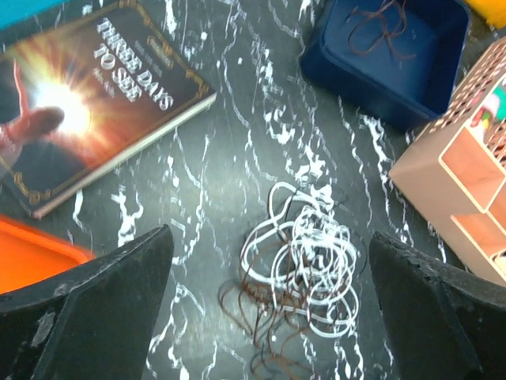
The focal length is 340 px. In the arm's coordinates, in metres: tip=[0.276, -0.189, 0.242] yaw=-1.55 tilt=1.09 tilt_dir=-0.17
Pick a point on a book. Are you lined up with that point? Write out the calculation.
Book: at (64, 104)
Going straight down, the gripper lands at: (198, 247)
Gap right in the image ≈ -0.133 m
Gap up in the image ≈ 0.131 m
Image right, in the arm's axes = (cos(yaw), sin(yaw)) = (cos(-1.55), sin(-1.55)) = (0.021, -1.000)
Image up, in the arm's axes = (-sin(yaw), cos(yaw)) = (1.000, 0.021)
Move = gap right × image right + gap up × image up = -0.133 × (0.021, -1.000) + 0.131 × (1.000, 0.021) = (0.128, 0.136) m
Target = tip + move = (0.276, -0.189) + (0.128, 0.136) = (0.404, -0.053) m
Distance to move = √(0.128² + 0.136²) = 0.187 m
Lined up (within 0.02 m)? 0.187 ≥ 0.02, so no
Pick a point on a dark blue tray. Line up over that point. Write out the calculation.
Dark blue tray: at (383, 93)
Going straight down, the gripper lands at: (198, 247)
Gap right in the image ≈ 0.202 m
Gap up in the image ≈ 0.181 m
Image right, in the arm's axes = (cos(yaw), sin(yaw)) = (cos(-1.55), sin(-1.55)) = (0.021, -1.000)
Image up, in the arm's axes = (-sin(yaw), cos(yaw)) = (1.000, 0.021)
Move = gap right × image right + gap up × image up = 0.202 × (0.021, -1.000) + 0.181 × (1.000, 0.021) = (0.185, -0.198) m
Target = tip + move = (0.276, -0.189) + (0.185, -0.198) = (0.461, -0.387) m
Distance to move = √(0.185² + (-0.198)²) = 0.271 m
Already lined up (within 0.02 m)? 0.271 ≥ 0.02, so no
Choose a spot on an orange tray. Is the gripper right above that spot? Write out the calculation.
Orange tray: at (4, 256)
Going straight down, the gripper lands at: (198, 247)
Gap right in the image ≈ -0.168 m
Gap up in the image ≈ -0.012 m
Image right, in the arm's axes = (cos(yaw), sin(yaw)) = (cos(-1.55), sin(-1.55)) = (0.021, -1.000)
Image up, in the arm's axes = (-sin(yaw), cos(yaw)) = (1.000, 0.021)
Move = gap right × image right + gap up × image up = -0.168 × (0.021, -1.000) + (-0.012) × (1.000, 0.021) = (-0.016, 0.168) m
Target = tip + move = (0.276, -0.189) + (-0.016, 0.168) = (0.260, -0.021) m
Distance to move = √((-0.016)² + 0.168²) = 0.169 m
Lined up (within 0.02 m)? 0.169 ≥ 0.02, so no
